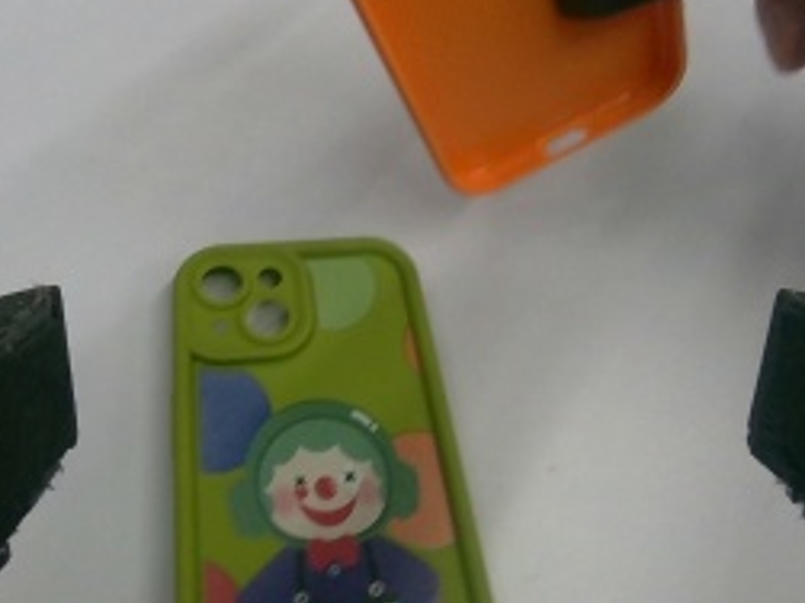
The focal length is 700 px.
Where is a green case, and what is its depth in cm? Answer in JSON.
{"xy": [328, 553], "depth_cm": 17.1}
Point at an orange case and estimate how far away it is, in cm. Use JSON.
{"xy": [521, 81], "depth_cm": 19.1}
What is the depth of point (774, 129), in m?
0.29
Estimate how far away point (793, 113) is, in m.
0.30
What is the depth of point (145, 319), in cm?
21.5
